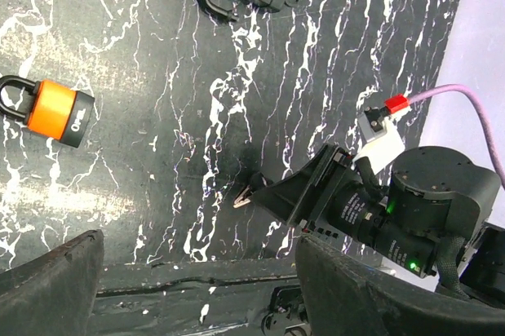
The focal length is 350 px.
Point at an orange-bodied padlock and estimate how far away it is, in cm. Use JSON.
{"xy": [57, 118], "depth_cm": 28.2}
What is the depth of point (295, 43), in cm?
44.6
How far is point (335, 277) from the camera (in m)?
0.105
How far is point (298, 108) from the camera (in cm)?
47.6
